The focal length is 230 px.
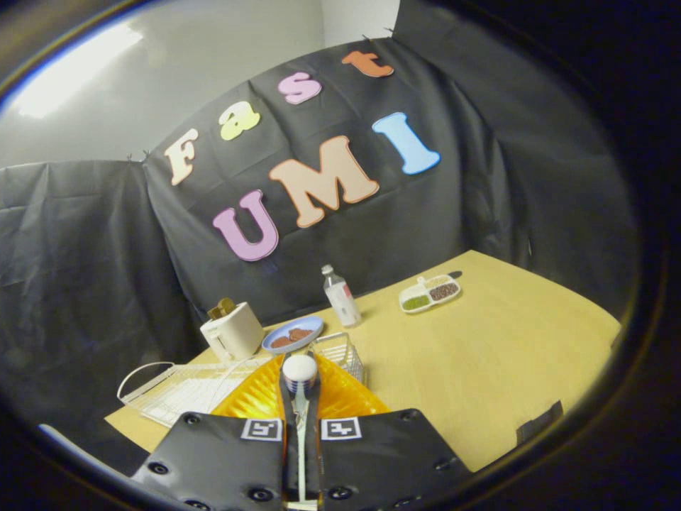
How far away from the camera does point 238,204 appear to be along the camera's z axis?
959 millimetres

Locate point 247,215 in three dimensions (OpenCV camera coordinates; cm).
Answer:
(-40.8, -20.9, 96.0)

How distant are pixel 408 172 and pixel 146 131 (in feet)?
5.626

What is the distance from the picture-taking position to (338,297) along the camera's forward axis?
1.891 feet

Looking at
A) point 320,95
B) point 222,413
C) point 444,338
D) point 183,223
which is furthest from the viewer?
point 183,223

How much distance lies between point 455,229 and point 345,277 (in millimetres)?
476

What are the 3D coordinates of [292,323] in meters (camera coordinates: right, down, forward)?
(-0.155, 0.260, 0.733)

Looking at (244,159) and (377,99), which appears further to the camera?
(244,159)

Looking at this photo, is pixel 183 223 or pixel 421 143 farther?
pixel 183 223

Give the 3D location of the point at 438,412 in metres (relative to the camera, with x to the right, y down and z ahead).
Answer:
(0.137, 0.220, 0.206)

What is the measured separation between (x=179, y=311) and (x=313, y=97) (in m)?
1.358

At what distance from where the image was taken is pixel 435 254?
2.634 feet

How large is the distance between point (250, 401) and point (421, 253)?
0.823 m

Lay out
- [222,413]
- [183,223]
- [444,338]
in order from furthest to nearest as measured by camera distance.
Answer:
[183,223]
[444,338]
[222,413]

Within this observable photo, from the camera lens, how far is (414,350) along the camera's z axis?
0.372m

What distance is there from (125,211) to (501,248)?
5.746 ft

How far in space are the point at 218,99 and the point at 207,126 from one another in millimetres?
242

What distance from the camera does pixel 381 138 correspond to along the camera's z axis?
2.626 ft

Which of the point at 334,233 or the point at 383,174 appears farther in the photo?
the point at 334,233

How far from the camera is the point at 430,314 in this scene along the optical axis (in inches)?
18.66

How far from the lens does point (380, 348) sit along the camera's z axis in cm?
42.7

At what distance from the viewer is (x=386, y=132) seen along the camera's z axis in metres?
0.788

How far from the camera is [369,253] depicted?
0.891 metres
